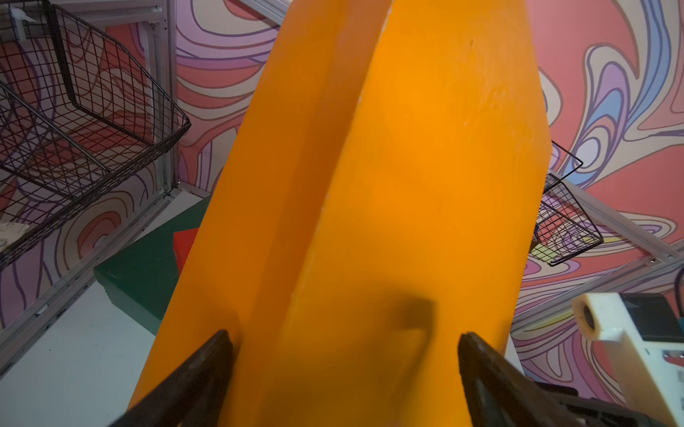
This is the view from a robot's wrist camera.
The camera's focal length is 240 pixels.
Camera distance of point (355, 300) (cm)? 8.2
whether point (606, 393) is farther from the viewer than point (114, 92)
(Y/N) Y
If I'm looking through this camera, how far away is point (201, 388) (cm)? 7.5
